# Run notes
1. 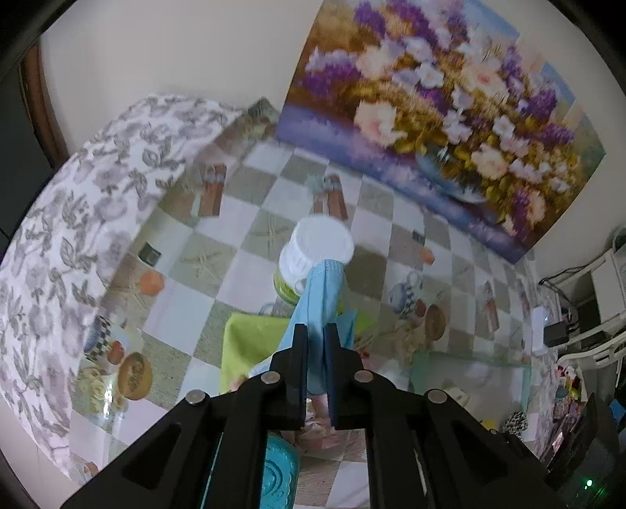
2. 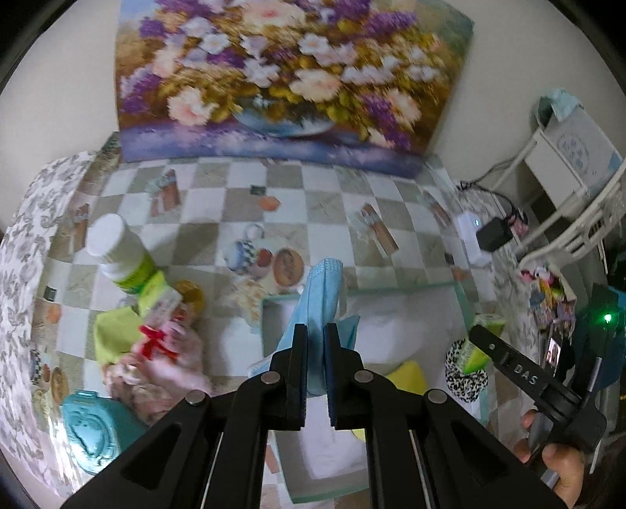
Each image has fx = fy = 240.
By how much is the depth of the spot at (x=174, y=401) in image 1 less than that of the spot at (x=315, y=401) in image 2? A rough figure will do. 2 inches
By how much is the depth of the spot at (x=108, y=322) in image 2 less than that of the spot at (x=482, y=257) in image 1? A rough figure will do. 7 inches
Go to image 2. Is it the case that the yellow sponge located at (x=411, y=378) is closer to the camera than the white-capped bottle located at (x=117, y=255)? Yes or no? no
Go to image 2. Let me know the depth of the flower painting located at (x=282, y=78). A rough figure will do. about 11 inches
